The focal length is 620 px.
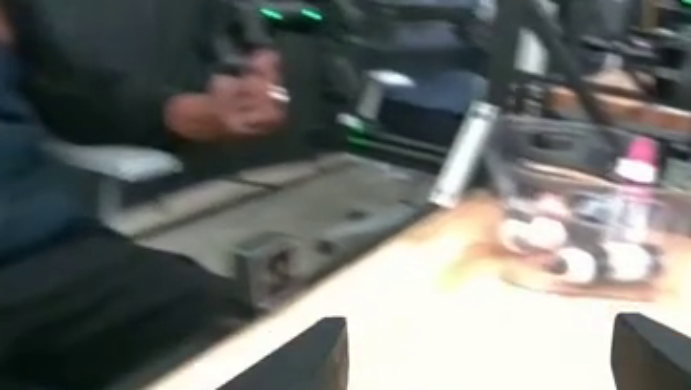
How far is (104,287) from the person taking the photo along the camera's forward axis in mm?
859

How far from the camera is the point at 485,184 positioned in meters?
0.784

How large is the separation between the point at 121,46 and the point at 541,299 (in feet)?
8.672

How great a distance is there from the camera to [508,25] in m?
0.741

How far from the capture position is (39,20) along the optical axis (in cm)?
94.9

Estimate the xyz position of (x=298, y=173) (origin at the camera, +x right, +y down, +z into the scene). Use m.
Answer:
(-0.251, -0.120, 3.651)

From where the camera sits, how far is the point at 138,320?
851mm

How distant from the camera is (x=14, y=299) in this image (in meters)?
0.809

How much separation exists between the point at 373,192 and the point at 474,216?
2728 millimetres

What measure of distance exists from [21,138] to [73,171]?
102 millimetres

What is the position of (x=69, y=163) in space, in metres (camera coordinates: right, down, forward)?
(-0.402, -0.044, 0.994)

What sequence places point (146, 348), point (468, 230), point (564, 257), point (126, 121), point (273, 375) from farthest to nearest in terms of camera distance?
point (126, 121) > point (146, 348) > point (468, 230) > point (564, 257) > point (273, 375)

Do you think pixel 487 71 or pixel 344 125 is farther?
pixel 344 125

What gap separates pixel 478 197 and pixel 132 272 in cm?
47.9

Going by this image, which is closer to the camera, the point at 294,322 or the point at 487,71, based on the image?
the point at 294,322

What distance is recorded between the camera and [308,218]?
2984 mm

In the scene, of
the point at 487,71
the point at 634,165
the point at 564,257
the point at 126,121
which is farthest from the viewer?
the point at 126,121

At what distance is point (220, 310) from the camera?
1.516ft

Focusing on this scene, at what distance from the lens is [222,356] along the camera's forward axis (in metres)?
0.416

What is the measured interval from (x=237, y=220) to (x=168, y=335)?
2068 millimetres

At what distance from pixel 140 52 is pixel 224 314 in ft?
8.696

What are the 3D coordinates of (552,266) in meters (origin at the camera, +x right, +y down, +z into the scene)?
(0.178, 0.061, 0.514)

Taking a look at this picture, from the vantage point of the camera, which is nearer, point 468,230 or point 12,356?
point 468,230
